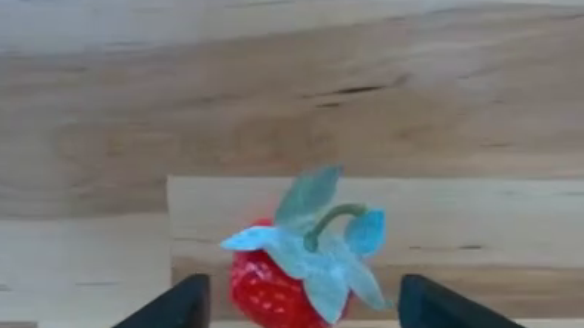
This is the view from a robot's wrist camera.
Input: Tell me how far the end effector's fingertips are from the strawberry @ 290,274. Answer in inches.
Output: 0.4 inches
